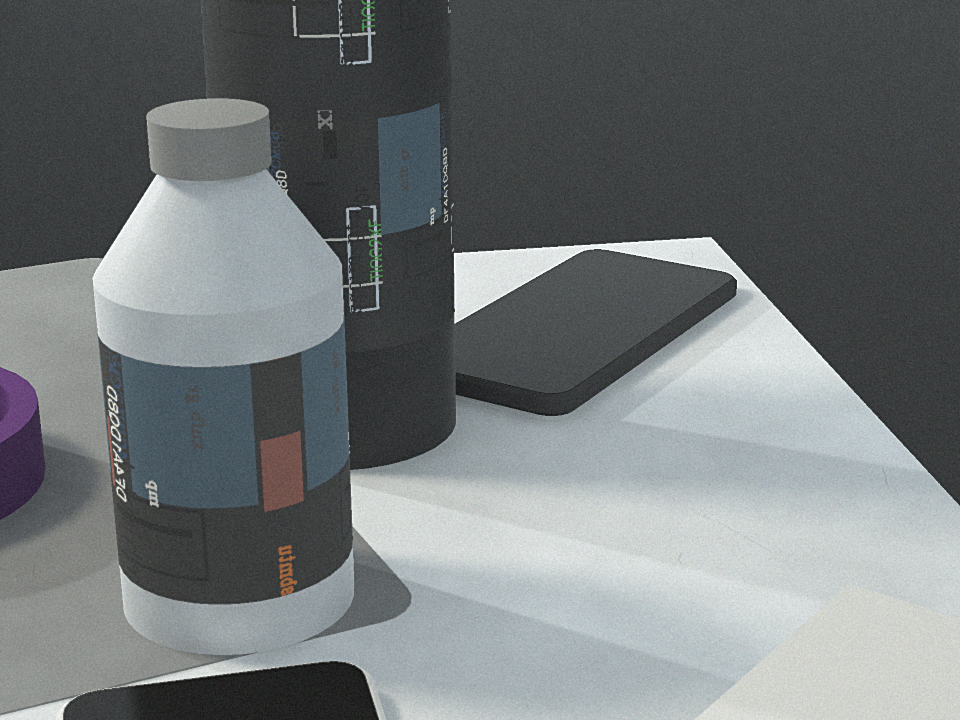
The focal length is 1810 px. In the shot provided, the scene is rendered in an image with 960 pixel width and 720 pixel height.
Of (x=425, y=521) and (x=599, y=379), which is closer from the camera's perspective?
(x=425, y=521)

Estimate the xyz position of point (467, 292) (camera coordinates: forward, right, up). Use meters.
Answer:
(0.725, -0.005, 0.027)

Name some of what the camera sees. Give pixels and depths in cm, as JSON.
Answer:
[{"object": "bottle", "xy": [225, 395], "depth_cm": 44.2}]

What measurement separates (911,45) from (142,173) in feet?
6.200

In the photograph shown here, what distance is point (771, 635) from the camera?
0.478 metres

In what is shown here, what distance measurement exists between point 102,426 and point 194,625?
0.506ft

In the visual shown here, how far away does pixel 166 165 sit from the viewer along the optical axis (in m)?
0.441

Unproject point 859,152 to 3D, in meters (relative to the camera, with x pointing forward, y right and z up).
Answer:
(3.337, 0.700, 0.383)

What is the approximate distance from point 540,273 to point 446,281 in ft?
0.574

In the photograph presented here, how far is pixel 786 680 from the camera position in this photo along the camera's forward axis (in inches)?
14.98

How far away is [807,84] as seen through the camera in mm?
3830

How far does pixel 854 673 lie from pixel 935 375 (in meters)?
2.033

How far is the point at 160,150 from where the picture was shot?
44.0 centimetres

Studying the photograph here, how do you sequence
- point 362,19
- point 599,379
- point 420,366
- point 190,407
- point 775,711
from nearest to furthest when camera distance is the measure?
1. point 775,711
2. point 190,407
3. point 362,19
4. point 420,366
5. point 599,379

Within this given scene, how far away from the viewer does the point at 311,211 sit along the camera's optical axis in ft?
1.770

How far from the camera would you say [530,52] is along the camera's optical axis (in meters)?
4.137

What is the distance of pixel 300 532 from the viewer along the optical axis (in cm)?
46.5

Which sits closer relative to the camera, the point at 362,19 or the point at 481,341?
the point at 362,19
